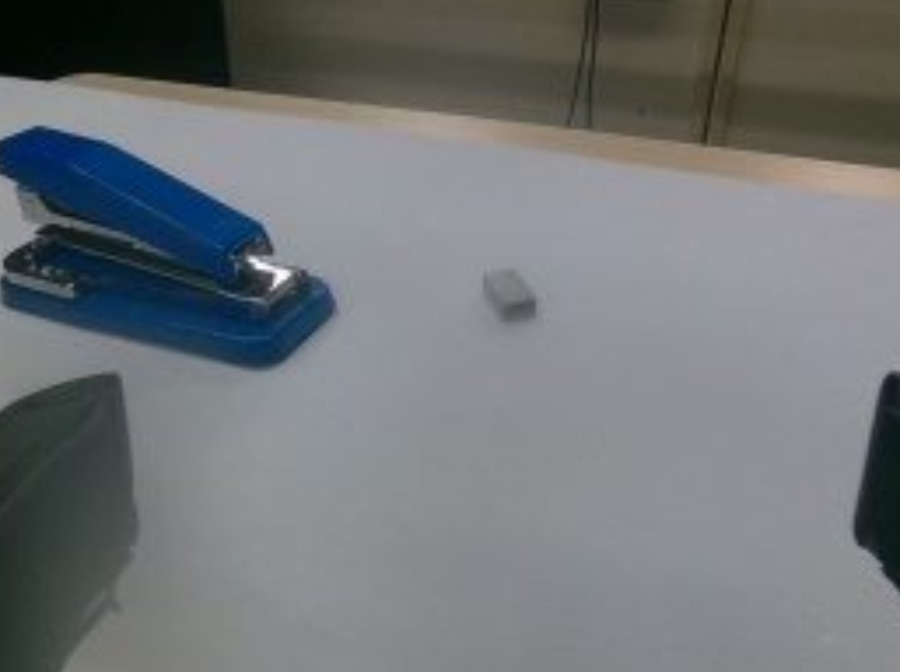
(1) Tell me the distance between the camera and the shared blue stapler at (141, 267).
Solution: ~27.8cm
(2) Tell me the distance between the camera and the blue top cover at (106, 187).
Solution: ~26.8cm
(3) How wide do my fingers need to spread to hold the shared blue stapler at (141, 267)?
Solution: ~5.8cm
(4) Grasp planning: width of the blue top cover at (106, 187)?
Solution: ~2.6cm
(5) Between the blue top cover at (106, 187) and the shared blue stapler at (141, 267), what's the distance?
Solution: ~3.1cm
